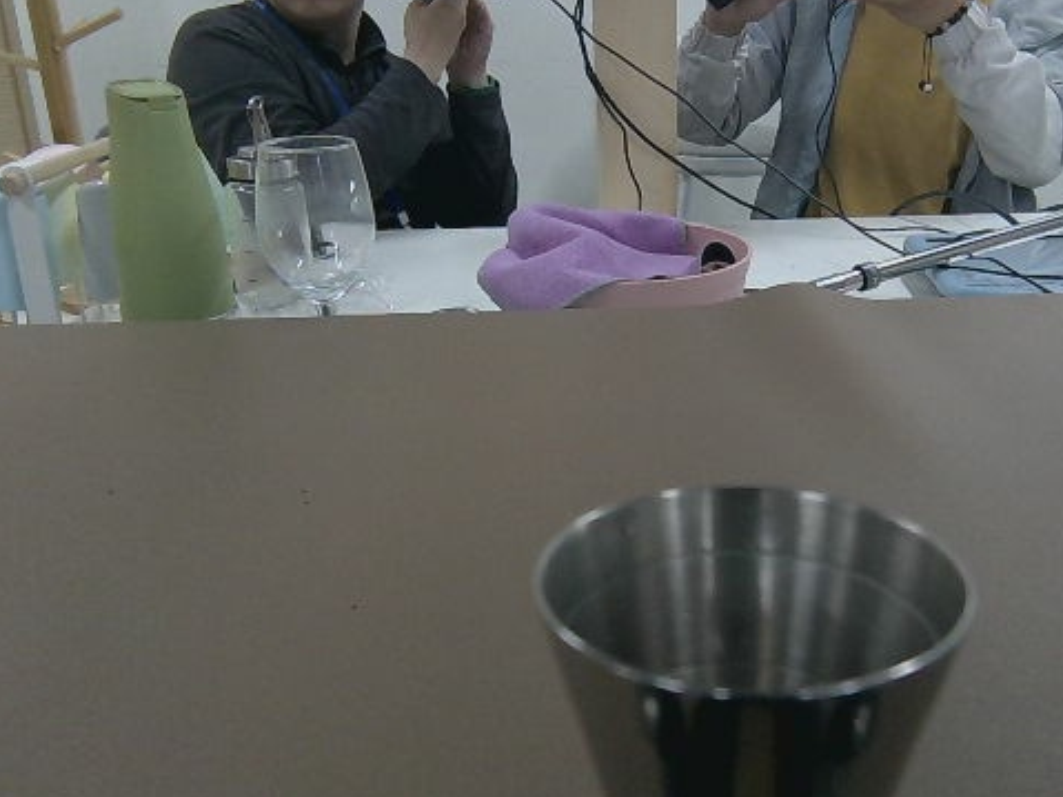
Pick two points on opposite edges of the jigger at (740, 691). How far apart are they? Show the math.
Real size ≈ 6.0 cm
Endpoints: (569, 691), (939, 691)
Size in the image = 939 − 569 = 370 px
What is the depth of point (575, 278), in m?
0.71
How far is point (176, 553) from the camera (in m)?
0.37
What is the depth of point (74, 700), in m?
0.30
